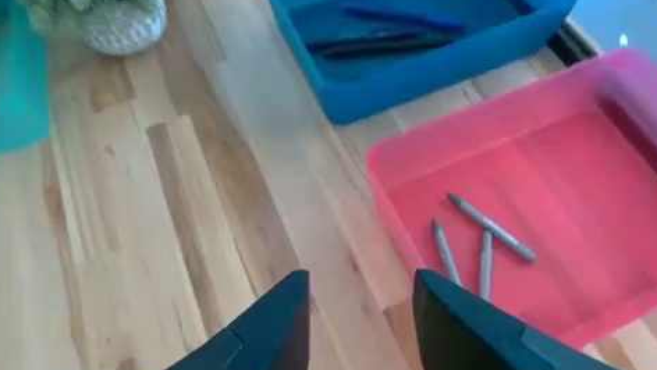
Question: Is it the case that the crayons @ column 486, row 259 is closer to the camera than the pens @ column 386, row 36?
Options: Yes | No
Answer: Yes

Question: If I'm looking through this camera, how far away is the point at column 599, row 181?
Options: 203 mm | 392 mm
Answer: 392 mm

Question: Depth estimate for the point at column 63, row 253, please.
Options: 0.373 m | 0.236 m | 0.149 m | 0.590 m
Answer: 0.373 m

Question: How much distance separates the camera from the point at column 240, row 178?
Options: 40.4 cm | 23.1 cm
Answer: 40.4 cm

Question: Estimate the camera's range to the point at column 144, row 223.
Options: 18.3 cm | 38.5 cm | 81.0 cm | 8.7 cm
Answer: 38.5 cm

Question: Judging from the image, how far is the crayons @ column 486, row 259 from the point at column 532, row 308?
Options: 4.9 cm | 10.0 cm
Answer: 4.9 cm

